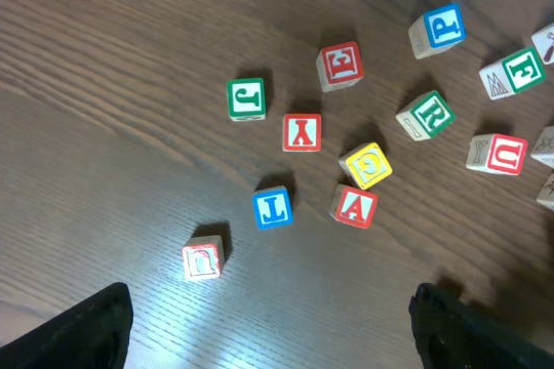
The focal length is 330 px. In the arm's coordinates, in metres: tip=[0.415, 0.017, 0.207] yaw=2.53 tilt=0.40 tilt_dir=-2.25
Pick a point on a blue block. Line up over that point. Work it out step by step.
Blue block: at (272, 206)
Spot straight below the gripper: (261, 213)
Offset right in the picture: about 0.009 m
Offset up in the picture: about 0.006 m
Picture right, in the arm's axes = (cos(yaw), sin(yaw)) = (cos(2.53), sin(2.53)) = (-0.819, 0.574)
Picture up, in the arm's axes = (-sin(yaw), cos(yaw)) = (-0.574, -0.819)
Move = offset right * picture right + offset up * picture up = 0.009 * (-0.819, 0.574) + 0.006 * (-0.574, -0.819) = (-0.011, 0.000) m
Goal = tip + move = (0.415, 0.017) + (-0.011, 0.000) = (0.404, 0.017) m
Length of the move = sqrt((-0.011)^2 + 0.000^2) = 0.011 m
Lined up already (within 0.02 m)? 0.011 < 0.02, so yes
